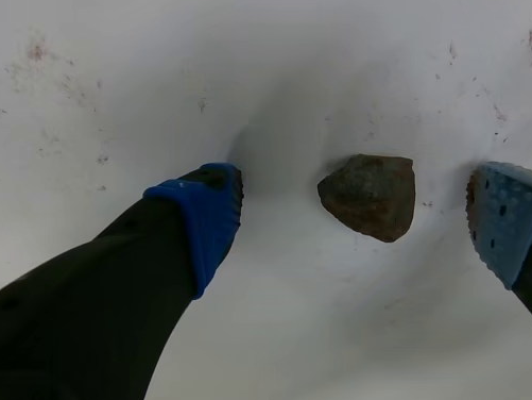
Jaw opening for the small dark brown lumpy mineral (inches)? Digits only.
1.0
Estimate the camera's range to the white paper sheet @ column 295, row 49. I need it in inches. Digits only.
4.0
